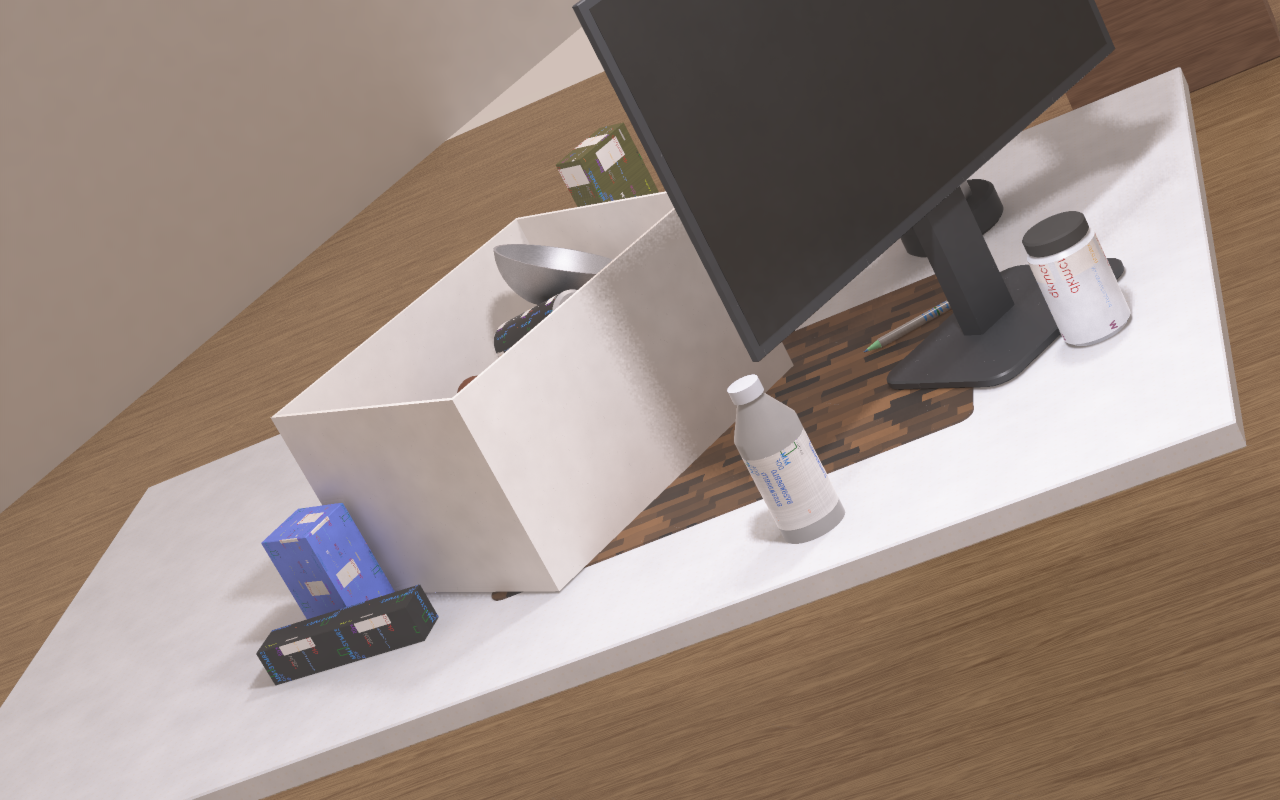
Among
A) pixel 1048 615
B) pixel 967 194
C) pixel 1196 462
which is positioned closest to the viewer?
pixel 1196 462

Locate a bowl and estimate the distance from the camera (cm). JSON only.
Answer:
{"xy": [537, 274], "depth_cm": 262.6}

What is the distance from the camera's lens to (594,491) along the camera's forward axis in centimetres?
250.3

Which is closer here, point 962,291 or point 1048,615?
point 962,291

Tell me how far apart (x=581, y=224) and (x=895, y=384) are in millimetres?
449

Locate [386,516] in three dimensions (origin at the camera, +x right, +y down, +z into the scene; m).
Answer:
(-0.255, 0.117, 2.584)

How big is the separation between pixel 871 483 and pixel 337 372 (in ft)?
2.04

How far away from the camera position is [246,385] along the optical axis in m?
6.18

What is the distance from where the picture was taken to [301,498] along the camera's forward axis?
3.07 m

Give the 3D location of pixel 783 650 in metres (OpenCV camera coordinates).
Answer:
(0.205, 0.357, 3.664)

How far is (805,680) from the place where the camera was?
3555mm

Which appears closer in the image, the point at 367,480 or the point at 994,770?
the point at 367,480

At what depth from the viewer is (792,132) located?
2.34m

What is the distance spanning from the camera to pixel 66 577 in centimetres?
551.5

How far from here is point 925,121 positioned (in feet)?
8.04

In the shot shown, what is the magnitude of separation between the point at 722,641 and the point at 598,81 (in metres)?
3.69

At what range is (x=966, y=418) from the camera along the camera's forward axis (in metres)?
2.38

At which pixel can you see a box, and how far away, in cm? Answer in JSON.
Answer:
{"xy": [348, 635], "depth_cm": 253.9}

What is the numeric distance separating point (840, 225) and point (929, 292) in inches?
13.69
